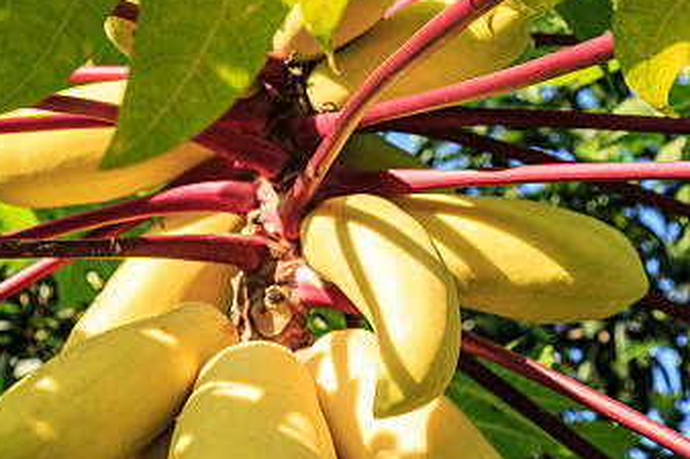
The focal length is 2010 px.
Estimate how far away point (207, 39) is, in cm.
100.1
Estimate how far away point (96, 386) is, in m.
1.130
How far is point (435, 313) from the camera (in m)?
1.053
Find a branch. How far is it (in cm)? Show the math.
Pixel: (466, 88)
Endpoints: (294, 133), (613, 47)
Apparent span = √((613 - 294)² + (133 - 47)²) = 330 px
Physical span ≈ 19.7 cm
Depth = focal length × physical span / apparent span = 2010 × 19.7 / 330 = 120.0 cm
